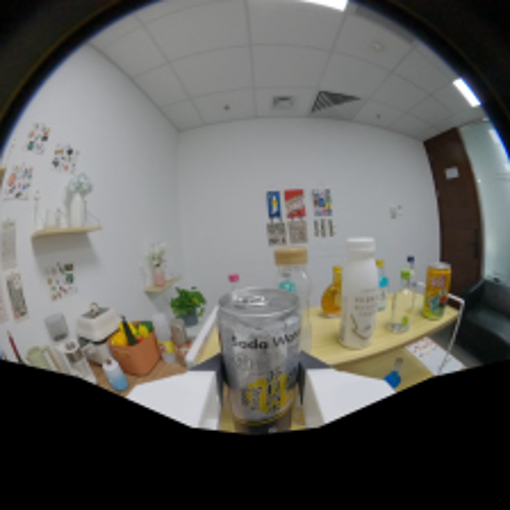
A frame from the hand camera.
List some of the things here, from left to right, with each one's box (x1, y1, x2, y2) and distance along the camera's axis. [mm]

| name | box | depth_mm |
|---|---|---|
| brown basket | [107, 332, 162, 376] | 563 |
| white plastic bottle | [153, 314, 175, 364] | 664 |
| green potted plant | [171, 287, 207, 326] | 1380 |
| clear glass bottle | [273, 246, 312, 353] | 213 |
| yellow liquid bottle | [321, 266, 342, 316] | 333 |
| white plastic bottle | [339, 237, 380, 348] | 214 |
| clear glass bottle | [376, 260, 389, 312] | 315 |
| clear glass bottle | [389, 269, 414, 332] | 223 |

